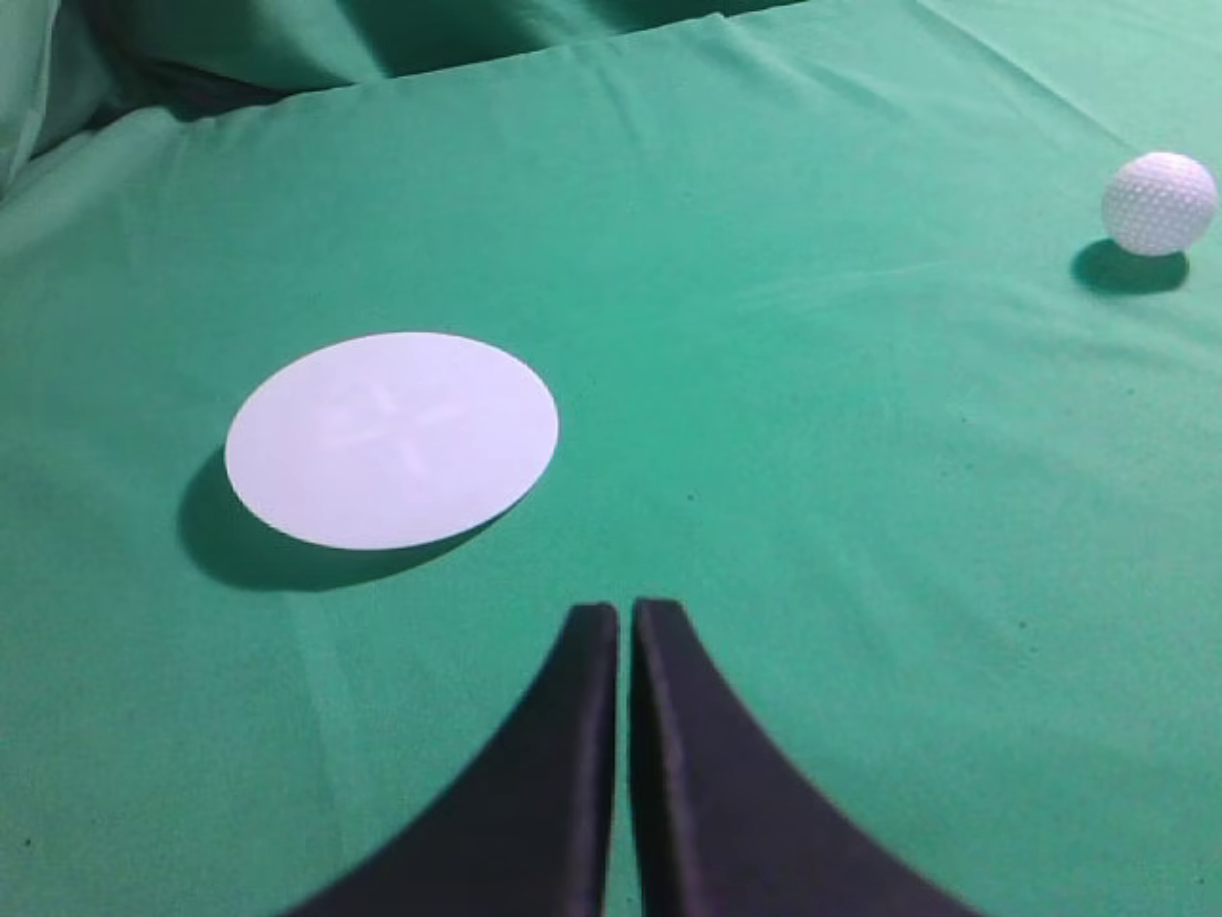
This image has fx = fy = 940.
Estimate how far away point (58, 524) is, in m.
0.336
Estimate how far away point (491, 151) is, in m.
0.545
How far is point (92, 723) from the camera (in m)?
0.270
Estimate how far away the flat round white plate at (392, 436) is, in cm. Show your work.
True size ≈ 11.9 cm
Edges: (226, 441), (556, 441)
Size in the image = 556 − 226 = 330 px
Depth = focal length × true size / size in the image = 940 × 11.9 / 330 = 33.9 cm
